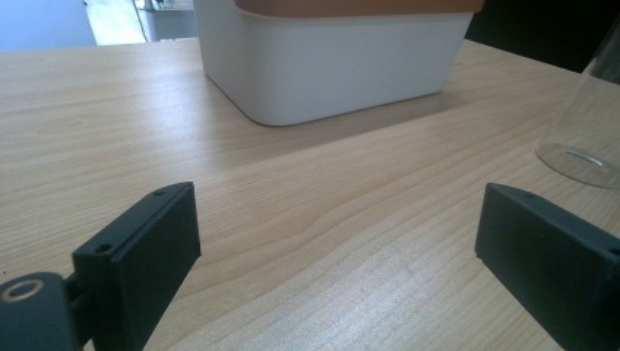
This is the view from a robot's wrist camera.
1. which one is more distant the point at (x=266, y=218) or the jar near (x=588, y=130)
The jar near (x=588, y=130).
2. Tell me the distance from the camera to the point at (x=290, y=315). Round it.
13 cm.
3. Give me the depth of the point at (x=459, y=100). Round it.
35 cm.
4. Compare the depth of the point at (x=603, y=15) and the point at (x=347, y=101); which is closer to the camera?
The point at (x=347, y=101).
